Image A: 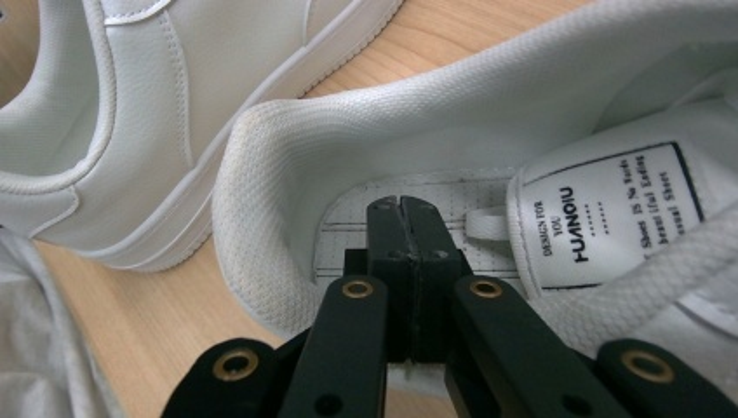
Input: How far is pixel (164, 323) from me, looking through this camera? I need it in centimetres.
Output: 19.7 centimeters.
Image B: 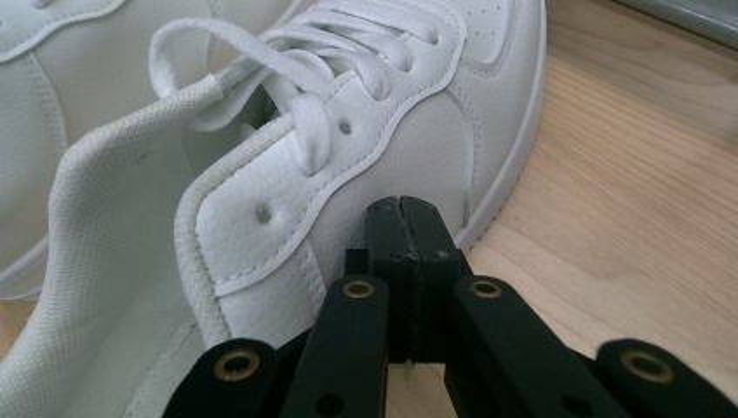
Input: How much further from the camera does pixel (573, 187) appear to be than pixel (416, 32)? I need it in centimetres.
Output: 3.6 centimeters.
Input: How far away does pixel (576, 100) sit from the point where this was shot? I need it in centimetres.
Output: 17.4 centimeters.
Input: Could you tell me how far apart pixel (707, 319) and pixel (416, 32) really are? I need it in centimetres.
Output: 14.5 centimeters.
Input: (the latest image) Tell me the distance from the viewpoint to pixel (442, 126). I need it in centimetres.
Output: 12.2 centimeters.
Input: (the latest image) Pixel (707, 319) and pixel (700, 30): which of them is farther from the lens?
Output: Pixel (700, 30).
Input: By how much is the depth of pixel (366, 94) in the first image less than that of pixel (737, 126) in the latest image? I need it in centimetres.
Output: 4.3 centimeters.
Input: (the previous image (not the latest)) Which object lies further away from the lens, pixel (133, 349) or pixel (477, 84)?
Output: Pixel (133, 349).
